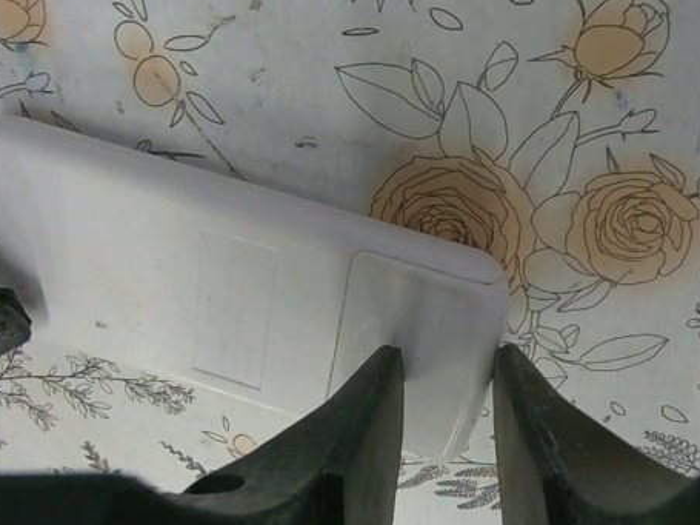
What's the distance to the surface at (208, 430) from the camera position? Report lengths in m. 0.202 metres
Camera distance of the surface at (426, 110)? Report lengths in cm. 14.5 centimetres
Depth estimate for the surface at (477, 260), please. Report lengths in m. 0.142 metres
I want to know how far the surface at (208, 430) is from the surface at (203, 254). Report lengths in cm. 6.9 centimetres
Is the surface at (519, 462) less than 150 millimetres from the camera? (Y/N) Y
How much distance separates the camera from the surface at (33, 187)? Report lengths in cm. 16.4 centimetres
